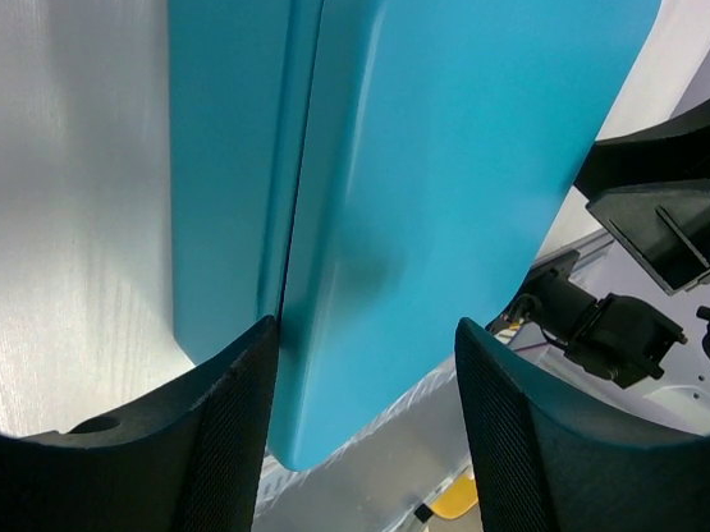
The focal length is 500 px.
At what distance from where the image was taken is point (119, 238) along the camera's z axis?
0.167m

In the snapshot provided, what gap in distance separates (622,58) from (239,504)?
21.9cm

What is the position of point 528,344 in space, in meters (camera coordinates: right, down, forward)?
(0.233, 0.105, 0.662)

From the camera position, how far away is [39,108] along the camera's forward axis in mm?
129

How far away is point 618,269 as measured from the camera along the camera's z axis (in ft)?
2.653

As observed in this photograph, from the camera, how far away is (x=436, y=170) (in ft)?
0.458

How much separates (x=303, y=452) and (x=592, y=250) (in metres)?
0.665

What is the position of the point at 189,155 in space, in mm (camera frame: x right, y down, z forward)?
(-50, -33, 153)

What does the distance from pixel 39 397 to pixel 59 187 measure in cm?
8.2

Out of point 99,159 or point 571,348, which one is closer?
point 99,159

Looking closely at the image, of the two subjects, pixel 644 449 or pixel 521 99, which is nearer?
pixel 644 449

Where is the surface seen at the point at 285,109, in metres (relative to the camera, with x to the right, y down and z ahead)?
(-0.015, -0.035, 0.113)

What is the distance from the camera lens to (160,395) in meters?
0.089

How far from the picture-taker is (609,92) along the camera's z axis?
22.1 cm

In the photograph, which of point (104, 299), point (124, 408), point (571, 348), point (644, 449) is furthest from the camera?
point (571, 348)

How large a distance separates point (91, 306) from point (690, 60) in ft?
2.133

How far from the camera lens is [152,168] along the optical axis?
0.161 m

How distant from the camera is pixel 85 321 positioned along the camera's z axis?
17.5cm

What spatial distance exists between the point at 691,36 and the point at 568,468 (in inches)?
23.60

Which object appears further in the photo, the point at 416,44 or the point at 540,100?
the point at 540,100

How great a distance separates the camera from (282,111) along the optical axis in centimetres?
11.4

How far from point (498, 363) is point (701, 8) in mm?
551

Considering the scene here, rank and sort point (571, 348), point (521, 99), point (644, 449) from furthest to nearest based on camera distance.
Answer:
point (571, 348)
point (521, 99)
point (644, 449)
